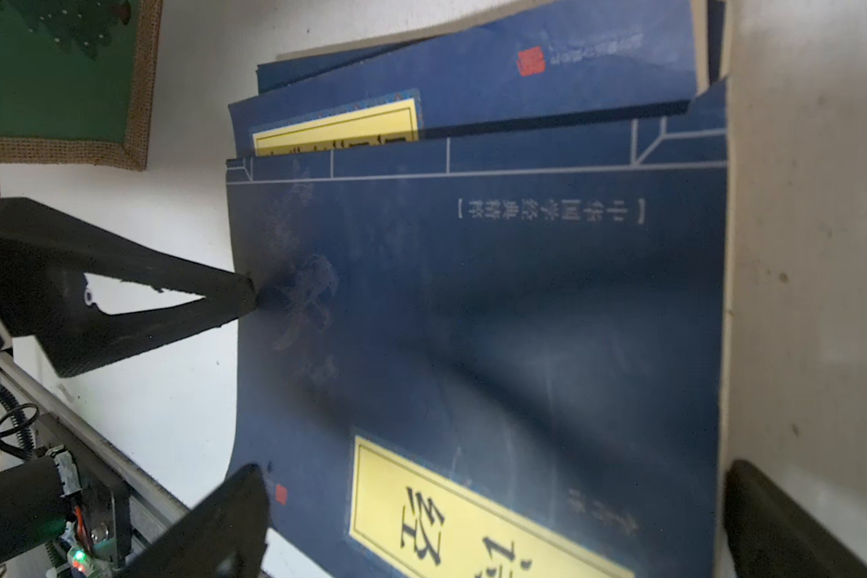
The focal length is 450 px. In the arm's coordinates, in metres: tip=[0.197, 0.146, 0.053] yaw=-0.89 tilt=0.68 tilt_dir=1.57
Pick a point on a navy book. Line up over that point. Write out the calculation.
Navy book: pixel (480, 342)
Spot straight below the gripper: (539, 441)
Offset right in the picture ≈ -0.018 m
Offset up in the picture ≈ 0.021 m
Picture right, in the arm's axes = (cos(yaw), sin(yaw)) = (cos(-0.89), sin(-0.89)) = (0.629, -0.777)
Picture up, in the arm's axes = (-sin(yaw), cos(yaw)) = (0.777, 0.629)
Move = offset right × picture right + offset up × picture up = -0.018 × (0.629, -0.777) + 0.021 × (0.777, 0.629) = (0.005, 0.027) m
Target = tip + move = (0.197, 0.146) + (0.005, 0.027) = (0.202, 0.173) m
Length of the move = √(0.005² + 0.027²) = 0.027 m
Already lined up (within 0.02 m)? 0.027 ≥ 0.02, so no
